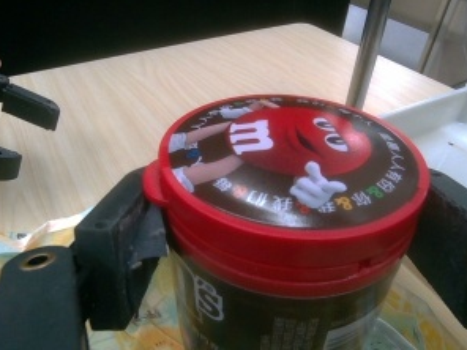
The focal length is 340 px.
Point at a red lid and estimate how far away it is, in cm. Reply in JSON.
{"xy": [286, 180], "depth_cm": 7.2}
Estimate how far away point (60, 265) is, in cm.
6.0
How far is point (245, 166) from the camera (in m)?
0.076
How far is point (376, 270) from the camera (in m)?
0.068
